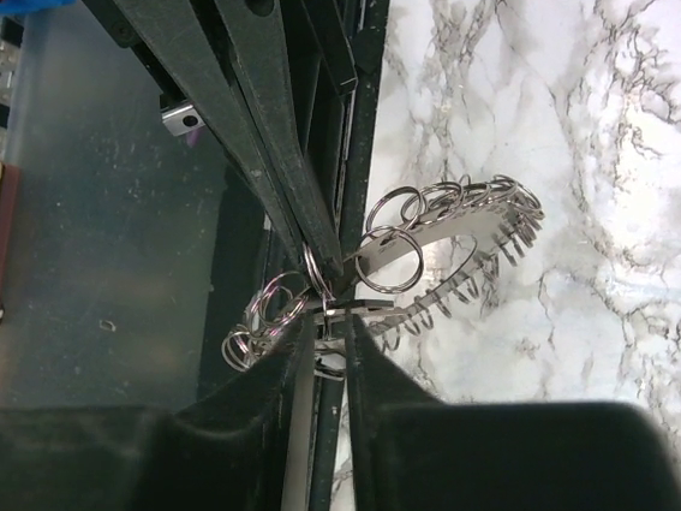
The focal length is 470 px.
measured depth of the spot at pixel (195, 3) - 127 mm
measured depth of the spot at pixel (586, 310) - 328 mm
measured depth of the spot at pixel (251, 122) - 136 mm
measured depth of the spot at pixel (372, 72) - 430 mm
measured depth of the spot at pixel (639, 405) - 307 mm
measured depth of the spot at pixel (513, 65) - 372 mm
